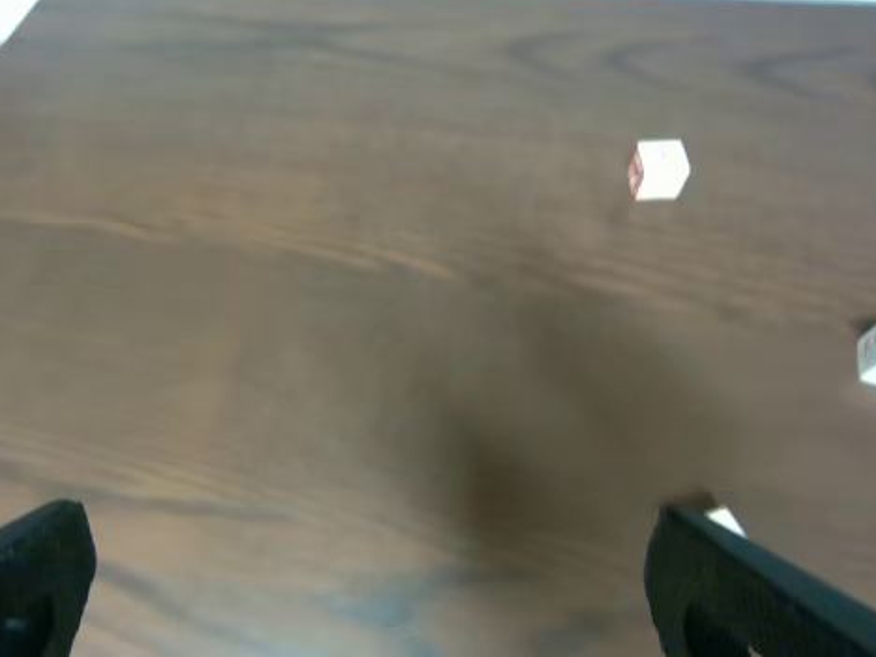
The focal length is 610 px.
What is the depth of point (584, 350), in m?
0.385
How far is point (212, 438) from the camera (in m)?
0.378
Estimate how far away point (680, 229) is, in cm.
42.5
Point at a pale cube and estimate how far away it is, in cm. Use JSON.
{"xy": [661, 169], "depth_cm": 41.8}
